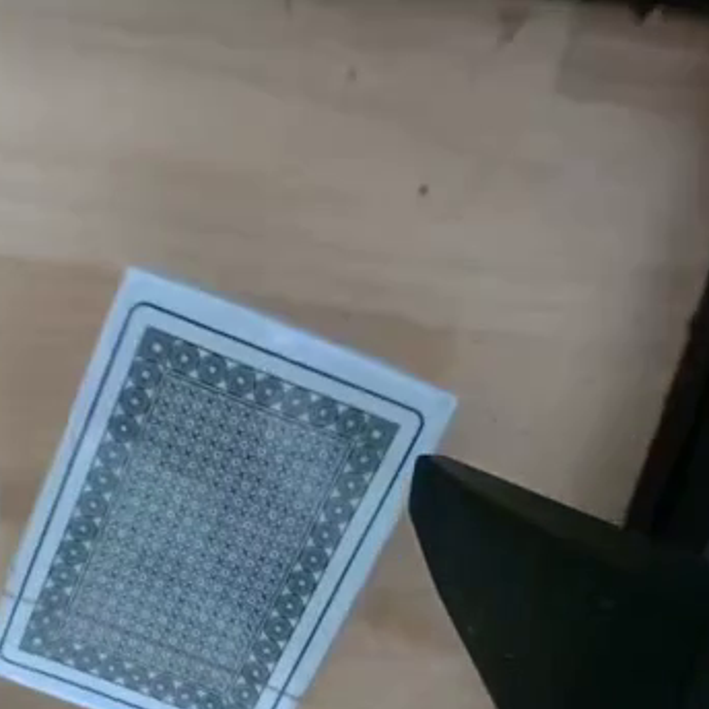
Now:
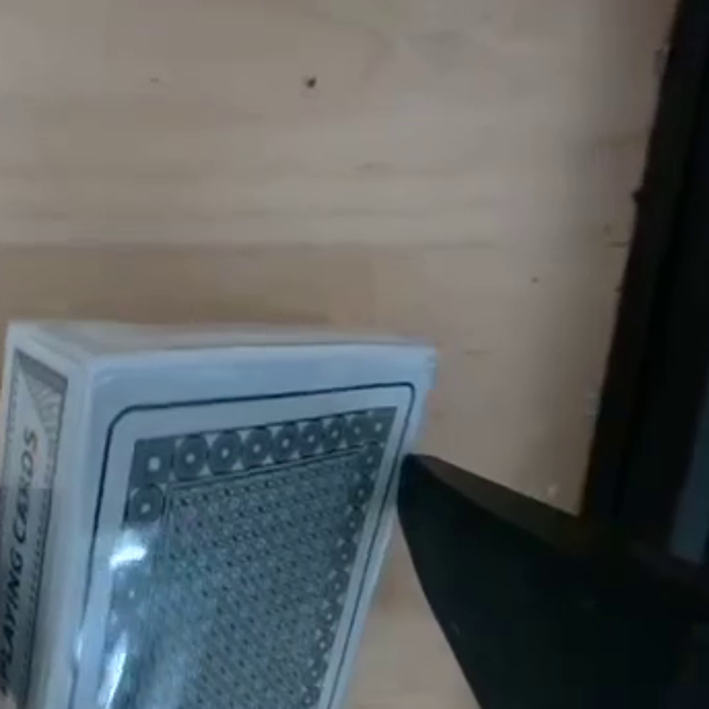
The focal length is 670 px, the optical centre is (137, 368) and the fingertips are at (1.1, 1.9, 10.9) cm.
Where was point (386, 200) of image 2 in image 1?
[467, 291]
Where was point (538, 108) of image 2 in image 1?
[613, 238]
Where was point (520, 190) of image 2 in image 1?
[585, 301]
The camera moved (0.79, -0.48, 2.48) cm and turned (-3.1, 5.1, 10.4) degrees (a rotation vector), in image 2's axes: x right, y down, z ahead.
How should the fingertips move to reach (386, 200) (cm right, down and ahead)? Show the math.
Match in image 1: (467, 291)
Lens distortion: small
Corrected for the turn = (467, 291) rotated by (3.1, -5.1, -10.4) degrees = (377, 206)
Disparity in x = 377 - 386 = -9 px, too small to triangulate
Estimated depth ~ 10.9 cm
Right of the camera = (x - centre x) * depth / focal length = (386 - 137) * 10.9 / 670 = 4.1 cm
Down from the camera = (y - centre y) * depth / focal length = (200 - 368) * 10.9 / 670 = -2.7 cm
Offset = (right, down, depth) - fingertips = (4.1, -2.7, 10.9) - (1.1, 1.9, 10.9) = (3.0, -4.6, 0.0) cm
Would the fingertips close on that exact spot? no
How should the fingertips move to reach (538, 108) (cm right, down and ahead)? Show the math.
Match in image 1: (613, 238)
Lens distortion: small
Corrected for the turn = (613, 238) rotated by (3.1, -5.1, -10.4) degrees = (502, 133)
Disparity in x = 502 - 538 = -36 px
Pixels from centre = 502 - 137 = 365 px
Depth = (focal length * move right - pixels from centre * move ahead) / disparity = (670 * 0.79 - 365 * 2.48) / (-36) = (529.3 - 905.2) / (-36) = -375.9 / (-36) = 10.4 cm
Right of the camera = (x - centre x) * depth / focal length = (538 - 137) * 10.4 / 670 = 6.2 cm
Down from the camera = (y - centre y) * depth / focal length = (108 - 368) * 10.4 / 670 = -4.0 cm
Offset = (right, down, depth) - fingertips = (6.2, -4.0, 10.4) - (1.1, 1.9, 10.9) = (5.1, -5.9, -0.5) cm
Would the fingertips close on that exact spot? no
